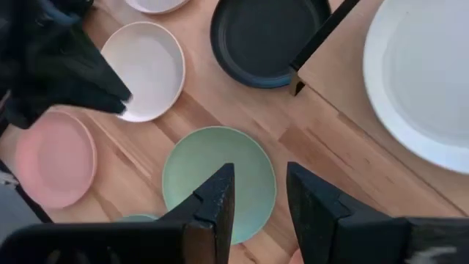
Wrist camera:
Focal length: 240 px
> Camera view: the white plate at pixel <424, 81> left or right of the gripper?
Confirmed: right.
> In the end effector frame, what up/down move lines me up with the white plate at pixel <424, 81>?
Just 0.024 m up.
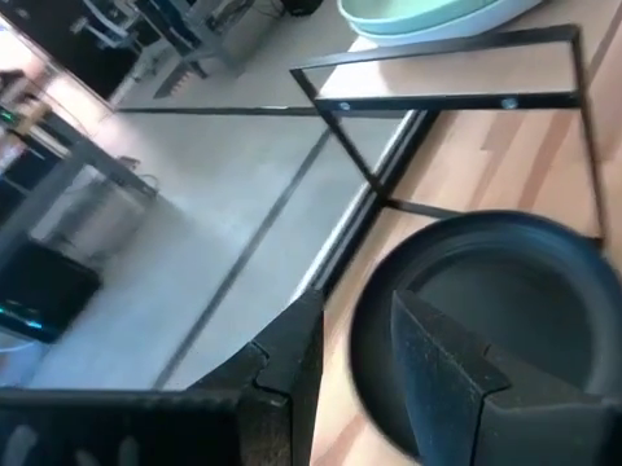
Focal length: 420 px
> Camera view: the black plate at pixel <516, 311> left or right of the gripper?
Confirmed: right.
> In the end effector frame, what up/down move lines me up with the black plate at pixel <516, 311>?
Just 0.100 m down.
